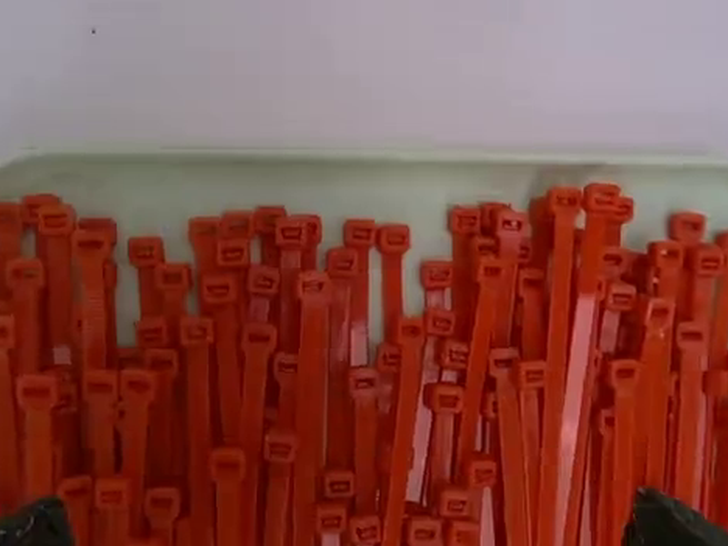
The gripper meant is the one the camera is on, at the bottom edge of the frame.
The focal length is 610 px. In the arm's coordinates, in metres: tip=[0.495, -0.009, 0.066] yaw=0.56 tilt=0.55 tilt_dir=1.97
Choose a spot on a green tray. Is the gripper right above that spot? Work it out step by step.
Green tray: at (350, 176)
Spot straight below the gripper: (323, 448)
Error right in the image ≈ 0.008 m
Error up in the image ≈ 0.081 m
Image right, in the arm's axes = (cos(yaw), sin(yaw)) = (cos(0.56), sin(0.56)) = (0.847, 0.531)
Image up, in the arm's axes = (-sin(yaw), cos(yaw)) = (-0.531, 0.847)
Move = error right * image right + error up * image up = 0.008 * (0.847, 0.531) + 0.081 * (-0.531, 0.847) = (-0.036, 0.073) m
New position = tip + move = (0.495, -0.009) + (-0.036, 0.073) = (0.459, 0.064) m
Distance to move = sqrt((-0.036)^2 + 0.073^2) = 0.081 m
Lined up (within 0.02 m)? 0.081 >= 0.02, so no
